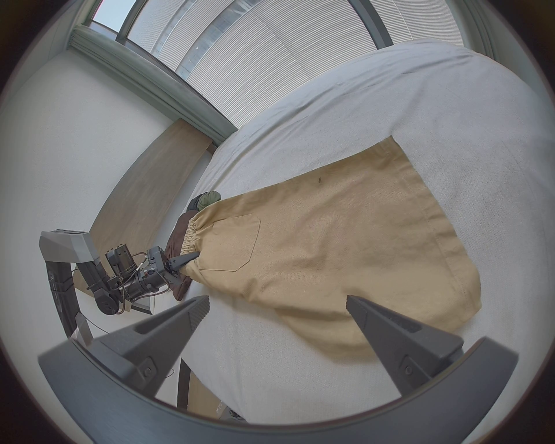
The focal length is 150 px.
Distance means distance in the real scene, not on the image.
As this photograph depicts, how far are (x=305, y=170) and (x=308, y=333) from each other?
0.285 m

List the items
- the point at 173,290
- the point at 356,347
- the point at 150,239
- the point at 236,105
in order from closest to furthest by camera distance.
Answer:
1. the point at 356,347
2. the point at 173,290
3. the point at 150,239
4. the point at 236,105

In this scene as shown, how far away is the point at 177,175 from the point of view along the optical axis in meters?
0.968

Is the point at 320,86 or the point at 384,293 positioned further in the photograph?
the point at 320,86

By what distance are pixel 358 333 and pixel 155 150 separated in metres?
1.399

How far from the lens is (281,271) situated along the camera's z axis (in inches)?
8.15

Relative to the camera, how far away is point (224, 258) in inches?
10.95

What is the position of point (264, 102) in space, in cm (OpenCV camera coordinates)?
(-10.0, -97.3, 101.8)

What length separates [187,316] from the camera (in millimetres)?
66

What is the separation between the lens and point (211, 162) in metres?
1.078

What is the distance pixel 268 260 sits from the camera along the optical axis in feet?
0.759

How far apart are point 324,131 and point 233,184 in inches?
13.98

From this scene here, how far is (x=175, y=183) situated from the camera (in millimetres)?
951

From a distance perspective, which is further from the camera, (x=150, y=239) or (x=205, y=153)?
(x=205, y=153)

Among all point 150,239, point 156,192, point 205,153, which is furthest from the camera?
point 205,153

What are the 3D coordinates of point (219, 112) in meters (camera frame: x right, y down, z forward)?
(-0.511, -0.976, 1.103)

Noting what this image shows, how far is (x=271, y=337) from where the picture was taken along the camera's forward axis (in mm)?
180

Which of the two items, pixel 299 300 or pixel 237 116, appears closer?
pixel 299 300

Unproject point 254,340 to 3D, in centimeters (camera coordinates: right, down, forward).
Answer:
(-3.4, 18.1, 19.1)

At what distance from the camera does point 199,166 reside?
1174mm

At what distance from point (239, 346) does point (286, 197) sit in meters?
0.272

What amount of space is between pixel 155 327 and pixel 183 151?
54.18 inches

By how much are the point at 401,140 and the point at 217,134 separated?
4.704 feet
